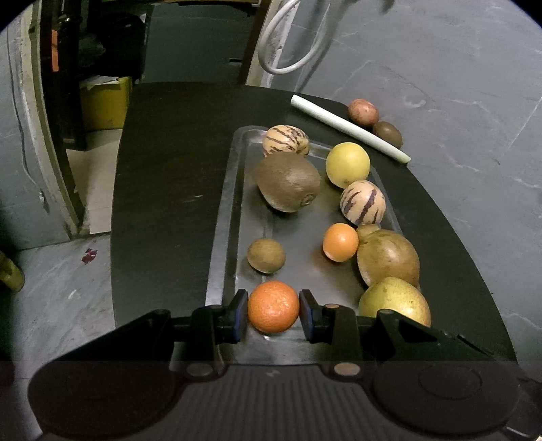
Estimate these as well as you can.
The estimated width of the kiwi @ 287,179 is five centimetres.
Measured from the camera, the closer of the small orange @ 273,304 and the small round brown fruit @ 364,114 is the small orange.
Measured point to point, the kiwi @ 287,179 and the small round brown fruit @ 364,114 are thirty-four centimetres apart.
